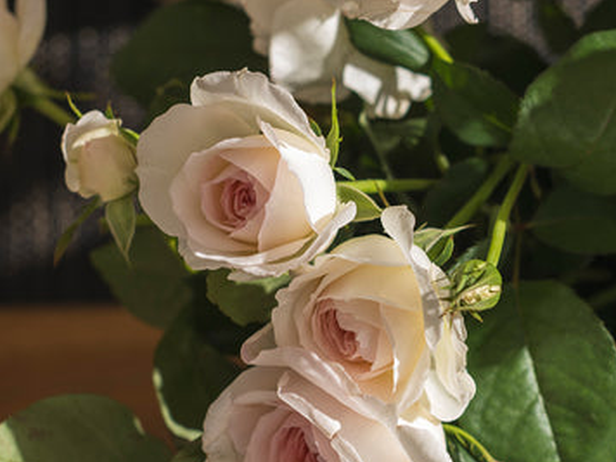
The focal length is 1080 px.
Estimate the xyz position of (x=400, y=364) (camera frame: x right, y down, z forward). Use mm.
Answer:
(20, 29, 238)

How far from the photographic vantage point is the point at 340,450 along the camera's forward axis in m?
0.23

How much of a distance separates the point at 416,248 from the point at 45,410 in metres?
0.15

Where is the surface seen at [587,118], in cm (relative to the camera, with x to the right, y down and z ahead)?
(8, -3, 29)

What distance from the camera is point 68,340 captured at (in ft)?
2.13

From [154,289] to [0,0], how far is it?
11cm

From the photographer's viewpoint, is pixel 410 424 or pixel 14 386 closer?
pixel 410 424

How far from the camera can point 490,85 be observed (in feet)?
1.01

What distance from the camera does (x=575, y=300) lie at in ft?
0.98

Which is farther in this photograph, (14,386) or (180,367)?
(14,386)

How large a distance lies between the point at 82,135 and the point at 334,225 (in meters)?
0.08

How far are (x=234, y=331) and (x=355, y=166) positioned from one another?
0.07 meters

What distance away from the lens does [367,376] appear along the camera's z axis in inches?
9.5

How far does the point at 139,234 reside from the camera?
1.18 ft

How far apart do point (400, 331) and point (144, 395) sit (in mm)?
417

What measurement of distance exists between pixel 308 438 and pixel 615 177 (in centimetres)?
11

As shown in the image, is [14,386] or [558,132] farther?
[14,386]

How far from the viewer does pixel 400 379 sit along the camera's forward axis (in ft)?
0.79

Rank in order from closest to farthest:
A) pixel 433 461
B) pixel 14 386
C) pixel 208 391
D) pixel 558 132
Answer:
pixel 433 461, pixel 558 132, pixel 208 391, pixel 14 386

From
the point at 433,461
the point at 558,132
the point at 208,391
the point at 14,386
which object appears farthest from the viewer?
the point at 14,386

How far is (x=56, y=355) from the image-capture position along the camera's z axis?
0.65 metres

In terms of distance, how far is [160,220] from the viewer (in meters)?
0.26

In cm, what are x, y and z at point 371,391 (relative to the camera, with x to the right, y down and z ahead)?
(1, 4, 24)
